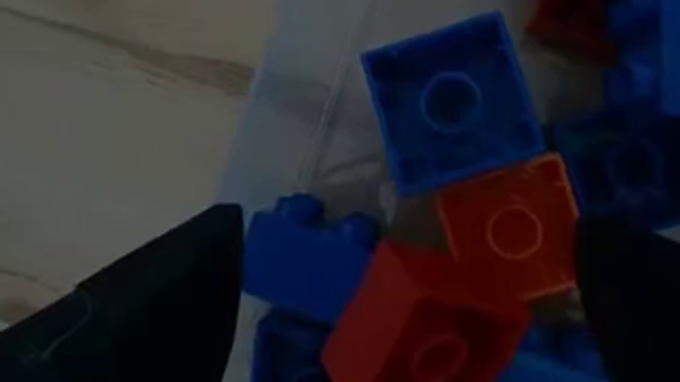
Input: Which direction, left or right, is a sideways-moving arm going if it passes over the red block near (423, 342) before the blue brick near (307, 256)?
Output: left
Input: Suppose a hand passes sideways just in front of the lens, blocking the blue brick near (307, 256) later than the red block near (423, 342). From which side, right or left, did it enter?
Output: right
